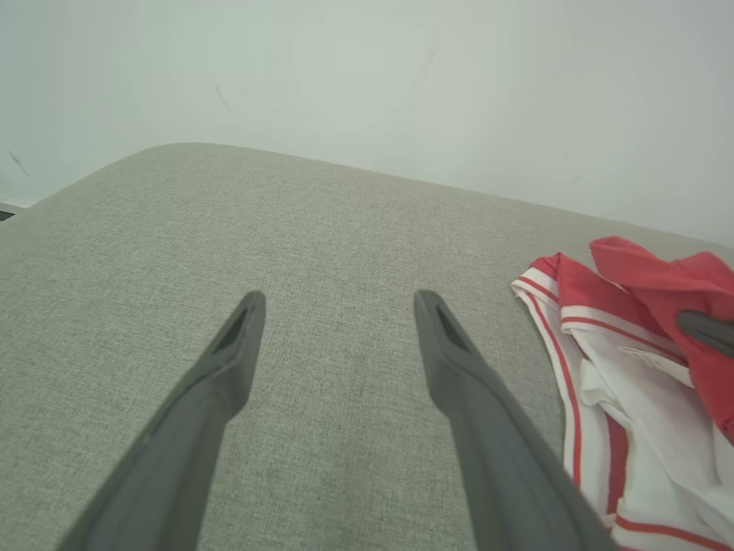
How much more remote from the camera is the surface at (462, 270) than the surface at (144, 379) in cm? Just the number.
11
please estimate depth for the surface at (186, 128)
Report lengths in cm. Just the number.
63
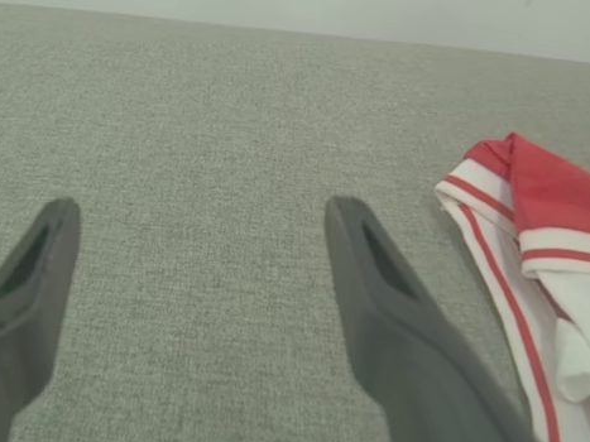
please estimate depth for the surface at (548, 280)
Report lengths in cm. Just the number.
23
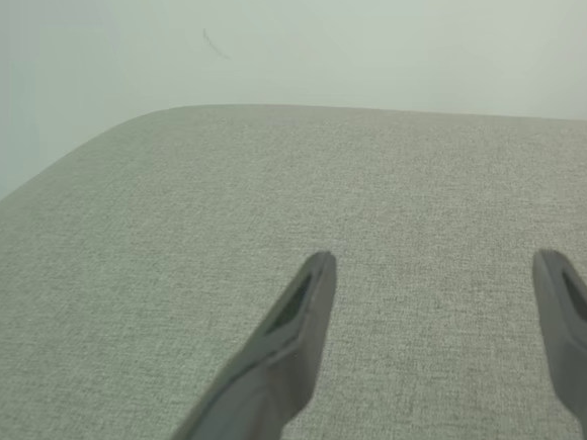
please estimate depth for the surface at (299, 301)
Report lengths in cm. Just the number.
9
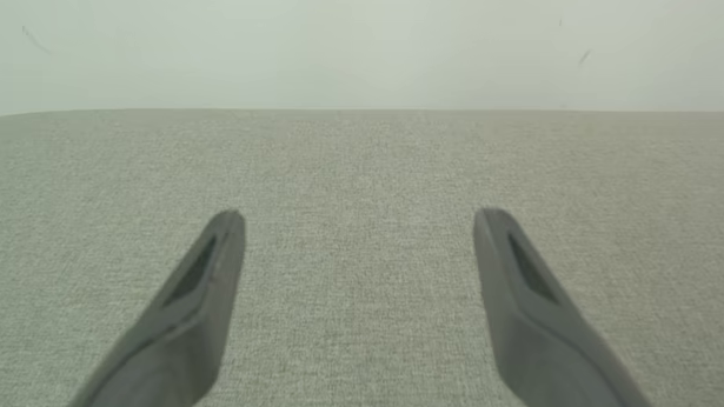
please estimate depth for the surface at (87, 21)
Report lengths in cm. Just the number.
59
